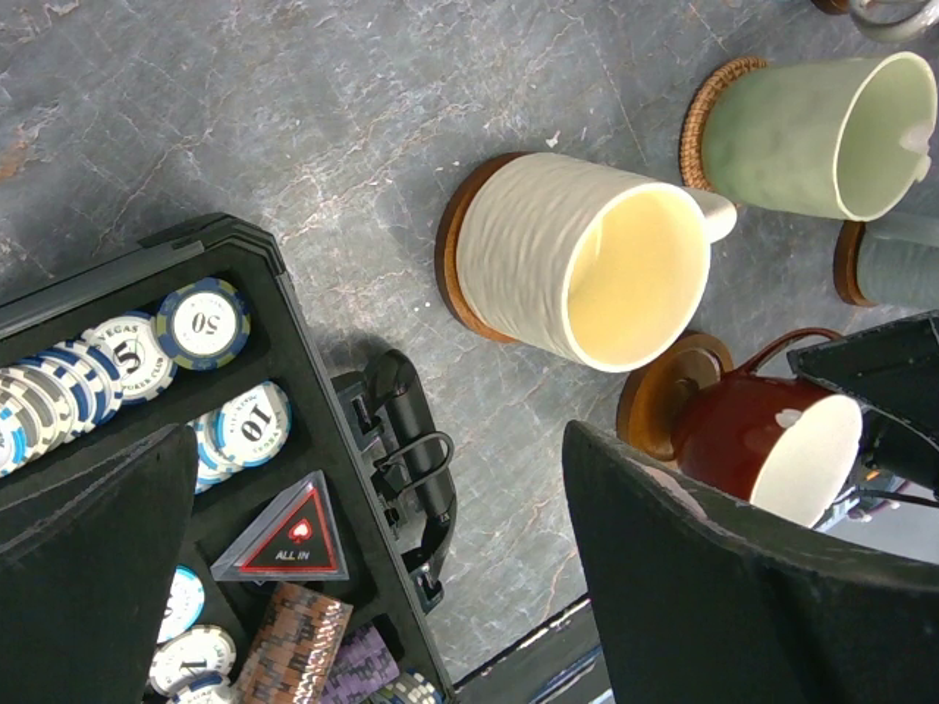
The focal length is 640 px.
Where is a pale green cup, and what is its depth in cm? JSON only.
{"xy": [820, 128], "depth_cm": 33.0}
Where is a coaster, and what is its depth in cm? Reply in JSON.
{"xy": [738, 66], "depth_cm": 39.9}
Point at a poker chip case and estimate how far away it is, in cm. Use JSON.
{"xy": [129, 462], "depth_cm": 11.3}
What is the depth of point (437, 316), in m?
0.363
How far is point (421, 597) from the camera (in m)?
0.357
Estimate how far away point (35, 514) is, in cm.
9.2
